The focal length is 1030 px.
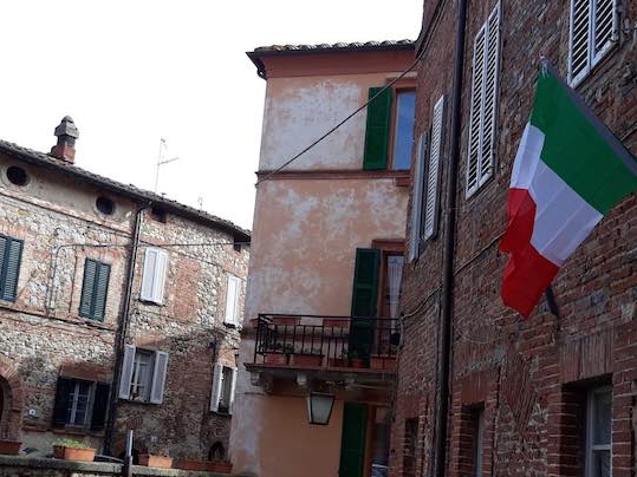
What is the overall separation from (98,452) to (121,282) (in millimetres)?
3985

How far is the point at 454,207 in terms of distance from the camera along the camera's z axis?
29.2 ft

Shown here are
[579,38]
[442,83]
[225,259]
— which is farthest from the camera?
[225,259]

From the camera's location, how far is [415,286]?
1116 centimetres

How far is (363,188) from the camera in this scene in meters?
18.1

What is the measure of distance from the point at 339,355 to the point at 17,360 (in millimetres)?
8469

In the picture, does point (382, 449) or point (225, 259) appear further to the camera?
point (225, 259)

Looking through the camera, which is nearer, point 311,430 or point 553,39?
point 553,39

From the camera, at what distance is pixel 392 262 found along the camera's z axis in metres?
17.6

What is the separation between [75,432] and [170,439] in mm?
3064

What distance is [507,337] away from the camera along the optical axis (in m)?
6.80

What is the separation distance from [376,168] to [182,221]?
9272 millimetres

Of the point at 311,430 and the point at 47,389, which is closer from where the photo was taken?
the point at 311,430

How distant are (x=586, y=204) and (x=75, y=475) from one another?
44.7ft

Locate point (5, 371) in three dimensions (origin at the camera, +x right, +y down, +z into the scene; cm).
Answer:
(-662, 281, 2176)

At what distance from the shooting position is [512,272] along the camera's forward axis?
4663 millimetres

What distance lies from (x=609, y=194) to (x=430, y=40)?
795 centimetres

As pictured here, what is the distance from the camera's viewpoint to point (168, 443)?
83.3ft

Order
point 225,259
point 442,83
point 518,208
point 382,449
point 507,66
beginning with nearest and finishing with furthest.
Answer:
point 518,208 < point 507,66 < point 442,83 < point 382,449 < point 225,259

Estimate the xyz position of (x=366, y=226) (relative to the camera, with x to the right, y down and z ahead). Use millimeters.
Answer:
(842, -216, 17909)

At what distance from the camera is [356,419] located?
668 inches

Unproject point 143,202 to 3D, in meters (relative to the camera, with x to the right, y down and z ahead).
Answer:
(-4.22, -0.87, 24.86)

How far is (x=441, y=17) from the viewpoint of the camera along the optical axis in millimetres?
11034
